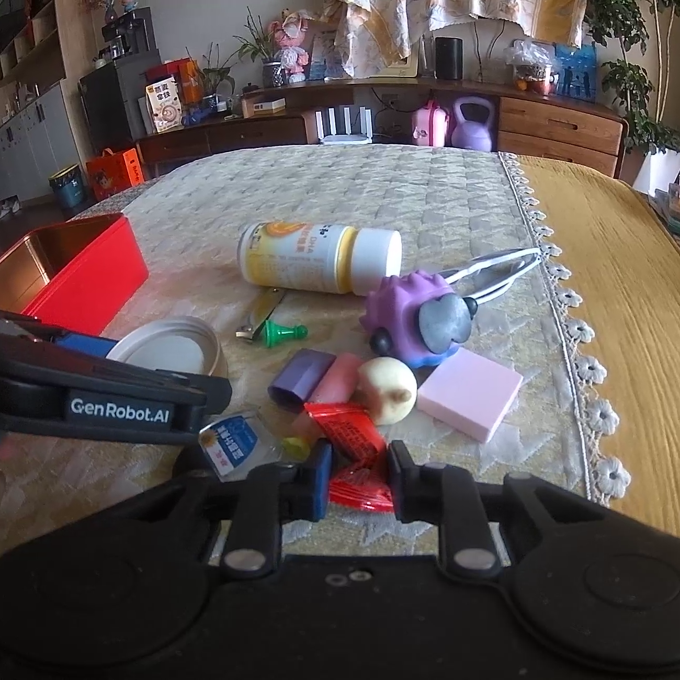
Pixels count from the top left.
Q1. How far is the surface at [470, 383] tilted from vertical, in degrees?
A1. 88°.

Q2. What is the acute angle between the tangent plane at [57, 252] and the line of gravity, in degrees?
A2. 5°.

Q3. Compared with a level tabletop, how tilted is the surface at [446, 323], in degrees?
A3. 51°.

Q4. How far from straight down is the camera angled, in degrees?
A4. 47°.

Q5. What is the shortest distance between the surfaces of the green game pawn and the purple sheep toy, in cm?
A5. 4.5 centimeters.

